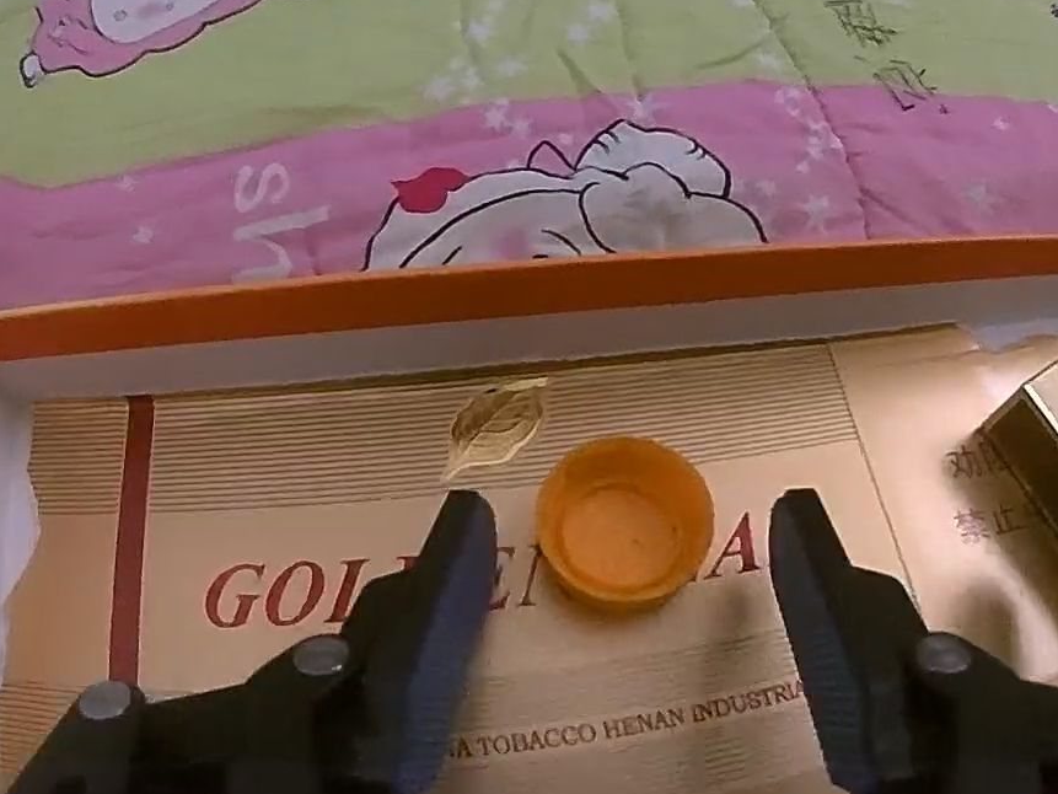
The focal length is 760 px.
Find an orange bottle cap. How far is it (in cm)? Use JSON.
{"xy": [622, 511], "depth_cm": 13.1}
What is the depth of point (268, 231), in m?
0.16
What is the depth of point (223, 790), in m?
0.06
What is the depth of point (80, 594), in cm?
10.6
